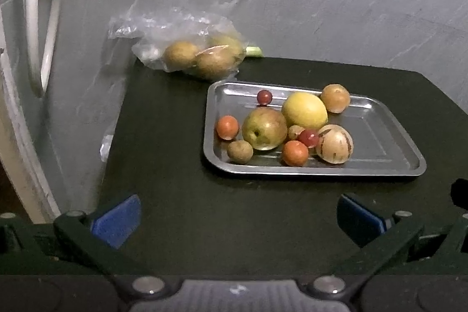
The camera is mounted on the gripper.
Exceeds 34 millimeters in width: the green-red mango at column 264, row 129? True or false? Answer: True
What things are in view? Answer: Assorted fruit, a tray, a plastic bag, a dark table
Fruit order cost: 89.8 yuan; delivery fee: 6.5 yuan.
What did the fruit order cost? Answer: 89.8 yuan
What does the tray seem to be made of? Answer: Metal
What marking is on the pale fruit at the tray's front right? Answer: Stripes
